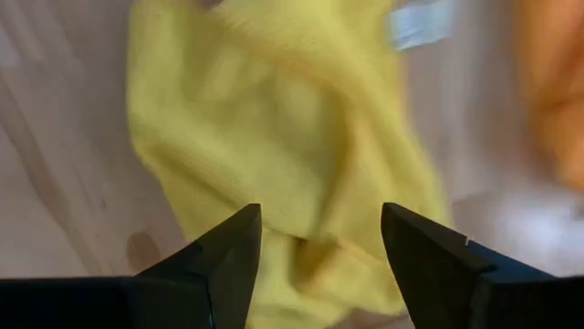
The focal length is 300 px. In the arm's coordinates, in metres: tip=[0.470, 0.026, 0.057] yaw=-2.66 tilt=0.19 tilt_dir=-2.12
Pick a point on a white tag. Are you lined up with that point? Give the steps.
White tag: pixel (420, 22)
Going straight down, the gripper lands at: (308, 186)
Offset right in the image ≈ 0.065 m
Offset up in the image ≈ 0.080 m
Image right, in the arm's axes = (cos(yaw), sin(yaw)) = (cos(-2.66), sin(-2.66)) = (-0.886, -0.463)
Image up, in the arm's axes = (-sin(yaw), cos(yaw)) = (0.463, -0.886)
Move = offset right · image right + offset up · image up = 0.065 · (-0.886, -0.463) + 0.080 · (0.463, -0.886) = (-0.021, -0.101) m
Goal = tip + move = (0.470, 0.026) + (-0.021, -0.101) = (0.449, -0.075) m
Length of the move = √((-0.021)² + (-0.101)²) = 0.103 m
Lined up (within 0.02 m)? 0.103 ≥ 0.02, so no
